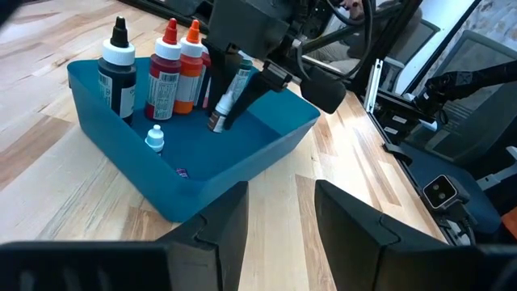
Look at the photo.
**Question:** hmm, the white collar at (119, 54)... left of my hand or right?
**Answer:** left

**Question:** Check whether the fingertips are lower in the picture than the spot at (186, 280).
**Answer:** no

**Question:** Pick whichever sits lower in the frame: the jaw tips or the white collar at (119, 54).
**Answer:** the jaw tips

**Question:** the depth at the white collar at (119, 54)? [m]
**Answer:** 0.241

